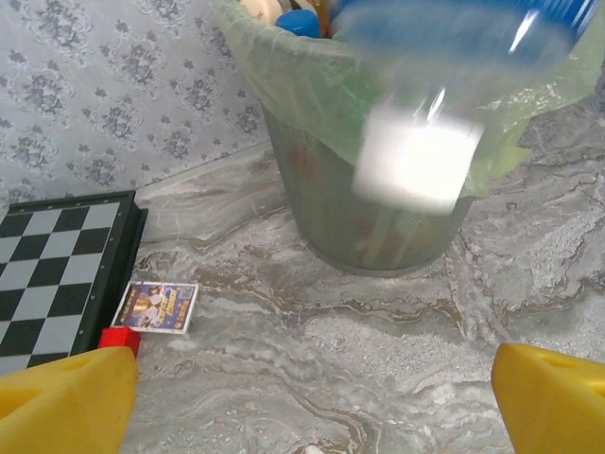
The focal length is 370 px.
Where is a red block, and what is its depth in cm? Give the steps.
Position in the image: (119, 339)
Edges: (101, 334), (139, 344)
Span in the image = sqrt((139 - 101)**2 + (344 - 334)**2) = 39 px
Physical span ~ 4.0 cm
Distance from the camera = focal length * physical span / span in the image = 370 * 4.0 / 39 = 37.9 cm
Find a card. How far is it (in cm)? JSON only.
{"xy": [156, 306], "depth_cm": 41.7}
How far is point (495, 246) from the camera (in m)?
0.441
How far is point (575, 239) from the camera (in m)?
0.435
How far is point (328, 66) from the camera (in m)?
0.205
